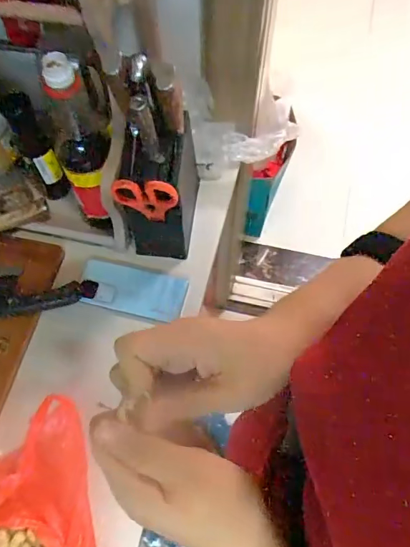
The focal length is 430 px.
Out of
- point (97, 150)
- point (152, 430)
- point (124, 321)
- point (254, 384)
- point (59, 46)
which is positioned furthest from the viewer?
point (124, 321)

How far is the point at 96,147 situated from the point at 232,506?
464 mm

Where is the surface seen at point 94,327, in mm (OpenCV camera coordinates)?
(-162, 79, 621)

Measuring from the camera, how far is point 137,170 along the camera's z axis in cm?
55.0

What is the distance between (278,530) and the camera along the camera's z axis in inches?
9.16

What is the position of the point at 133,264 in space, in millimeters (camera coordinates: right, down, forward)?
(-112, -14, 671)

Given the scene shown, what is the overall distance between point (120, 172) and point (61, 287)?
20.4cm

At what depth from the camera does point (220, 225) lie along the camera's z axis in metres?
0.71

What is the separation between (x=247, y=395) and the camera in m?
0.26

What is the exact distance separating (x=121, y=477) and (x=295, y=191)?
2.02 metres

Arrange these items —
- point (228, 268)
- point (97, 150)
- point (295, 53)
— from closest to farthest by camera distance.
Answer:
point (97, 150) → point (295, 53) → point (228, 268)

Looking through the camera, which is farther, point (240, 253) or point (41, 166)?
point (240, 253)

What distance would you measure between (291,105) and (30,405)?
122.6 cm

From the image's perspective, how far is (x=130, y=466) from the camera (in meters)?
0.23

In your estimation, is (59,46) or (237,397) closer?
(237,397)

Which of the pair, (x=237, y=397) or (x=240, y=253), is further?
(x=240, y=253)

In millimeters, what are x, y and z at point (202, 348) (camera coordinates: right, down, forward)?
(-2, 46, 263)

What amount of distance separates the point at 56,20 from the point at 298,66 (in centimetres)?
105.7

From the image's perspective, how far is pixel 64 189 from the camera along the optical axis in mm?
709

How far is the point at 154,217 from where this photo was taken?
591 millimetres

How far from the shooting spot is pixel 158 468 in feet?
0.77

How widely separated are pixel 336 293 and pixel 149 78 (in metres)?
0.29

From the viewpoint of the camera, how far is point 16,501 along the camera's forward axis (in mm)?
480
